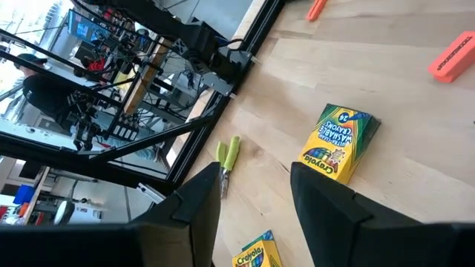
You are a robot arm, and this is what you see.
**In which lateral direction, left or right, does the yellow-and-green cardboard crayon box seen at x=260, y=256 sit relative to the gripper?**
right

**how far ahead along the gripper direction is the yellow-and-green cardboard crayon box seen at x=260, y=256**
~6.7 inches

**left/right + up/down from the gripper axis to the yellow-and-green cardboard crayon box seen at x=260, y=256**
0.9 inches to the right / 9.4 inches down

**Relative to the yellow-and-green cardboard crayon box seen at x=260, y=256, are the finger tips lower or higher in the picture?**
higher

